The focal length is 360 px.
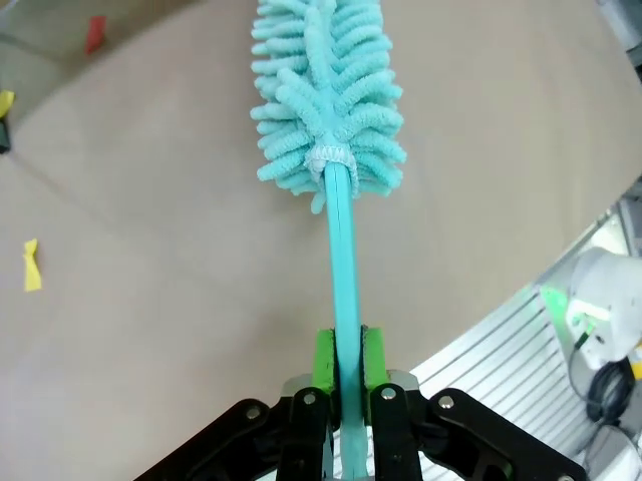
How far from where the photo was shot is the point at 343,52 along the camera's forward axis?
141mm

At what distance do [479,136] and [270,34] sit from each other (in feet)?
0.841

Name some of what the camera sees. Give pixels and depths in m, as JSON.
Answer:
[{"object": "teal duster", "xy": [326, 90], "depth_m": 0.137}]

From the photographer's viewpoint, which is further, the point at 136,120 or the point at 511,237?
the point at 511,237

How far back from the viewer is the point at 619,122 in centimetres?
37.1

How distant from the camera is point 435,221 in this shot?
12.83 inches

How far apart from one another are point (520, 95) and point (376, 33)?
11.30 inches

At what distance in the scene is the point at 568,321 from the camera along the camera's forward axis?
0.500 m

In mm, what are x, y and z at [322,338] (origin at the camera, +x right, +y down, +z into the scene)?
(-1, 35, 135)

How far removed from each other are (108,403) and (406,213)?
335 mm

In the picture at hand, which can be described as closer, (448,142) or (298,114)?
(298,114)

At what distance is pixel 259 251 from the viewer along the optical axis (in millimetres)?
303

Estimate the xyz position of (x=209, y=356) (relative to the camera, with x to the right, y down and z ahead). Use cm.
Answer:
(-10.1, 9.6, 29.8)

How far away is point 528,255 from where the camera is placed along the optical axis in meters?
0.345

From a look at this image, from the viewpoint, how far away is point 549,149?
34.7 cm

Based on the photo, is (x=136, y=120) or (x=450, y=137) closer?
(x=136, y=120)

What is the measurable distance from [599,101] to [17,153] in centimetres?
69.4

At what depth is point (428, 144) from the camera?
1.060 feet
